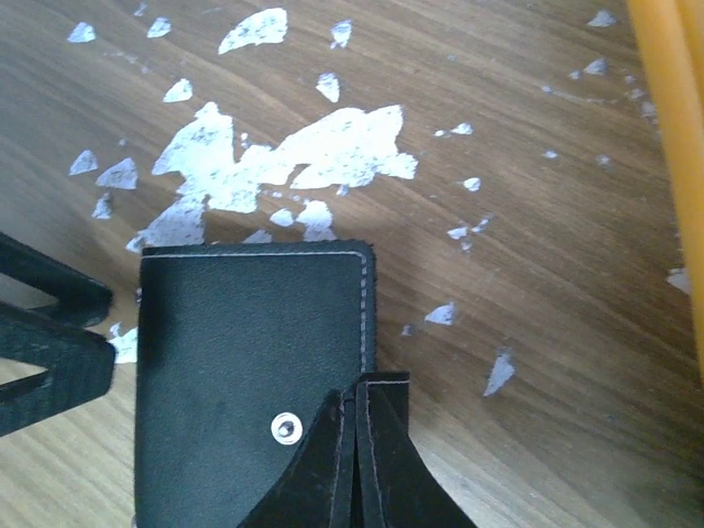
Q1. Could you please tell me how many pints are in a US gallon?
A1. 8 US pints

Q2. The dozen paper scraps near x=297, y=155 are how far from the camera? A rough figure will do.
A2. 15 centimetres

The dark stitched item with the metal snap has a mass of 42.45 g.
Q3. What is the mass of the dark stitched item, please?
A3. Its mass is 42.45 g.

Q4. Quick one: the surface at x=172, y=494 or the surface at x=128, y=73, which is farther out from the camera?
A4. The surface at x=128, y=73

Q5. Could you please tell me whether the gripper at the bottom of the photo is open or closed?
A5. The gripper looks closed, with its fingertips together.

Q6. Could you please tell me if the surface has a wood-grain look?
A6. Yes, it does.

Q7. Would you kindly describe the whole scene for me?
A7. A dark, leather-like item with pale stitching and a metal snap lies on a brown wood-grain surface marked with irregular white patches. Dark gripper fingers reach in from the bottom, and another black object with openings is at the left edge. Part of something orange-yellow shows along the right edge.

Q8. Judging from the image, how far is the dozen paper scraps near x=297, y=155 from the surface at x=462, y=409? A rough figure will do.
A8. 10 centimetres

